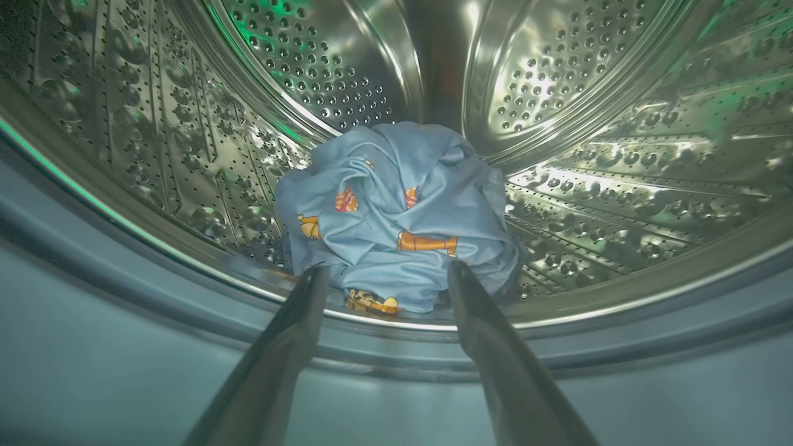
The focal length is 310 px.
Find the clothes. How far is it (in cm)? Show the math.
Position in the image: (396, 210)
Edges: (376, 125), (420, 314)
Apparent size = √((420 − 376)² + (314 − 125)²) = 194 px
Actual size ≈ 12.0 cm
Distance from the camera = focal length × actual size ÷ apparent size = 310 × 12.0 ÷ 194 = 19.2 cm
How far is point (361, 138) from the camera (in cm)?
17.6
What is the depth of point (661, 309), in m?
0.141
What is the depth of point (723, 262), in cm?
13.7
